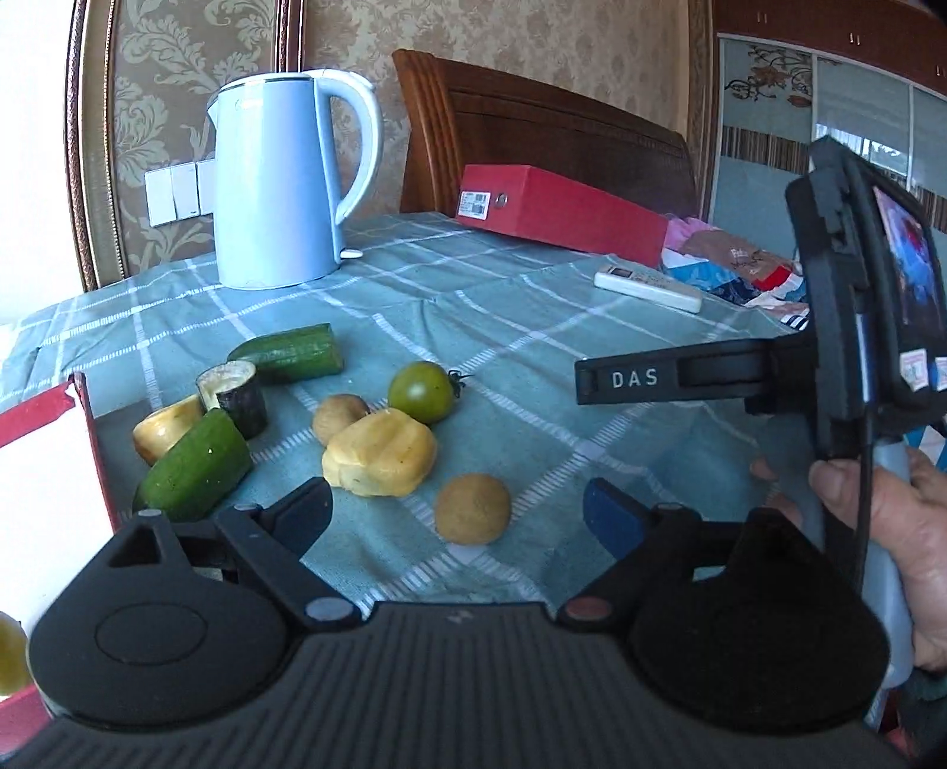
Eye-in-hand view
[request] Which of the blue kettle or the green tomato near (422, 392) survives longer if the picture is cropped upward from its bottom? Return JSON.
[reply] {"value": "the blue kettle"}
[request] Using the usual image convention with the origin at the top-left corner, which has a greater row index: the small brown round fruit near (472, 509) or the blue kettle? Return JSON.
[reply] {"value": "the small brown round fruit"}
[request] If the arm drove the camera straight at either of the blue kettle or the green tomato near (422, 392) at the same speed, which would leave more time to stop before impact? Return JSON.
[reply] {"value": "the blue kettle"}
[request] If the picture were mirrored vertically, on which side of the green tomato near (422, 392) would the blue kettle show up, right or left? Return JSON.
[reply] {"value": "left"}
[request] Sweeping your eyes across the image from right to left, which do you reach first, the small brown round fruit near (472, 509) or the blue kettle? Return JSON.
[reply] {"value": "the small brown round fruit"}
[request] Pushing the red-edged white box near (89, 438) leftward: does that bring it nearer the image centre? Return JSON.
[reply] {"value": "no"}
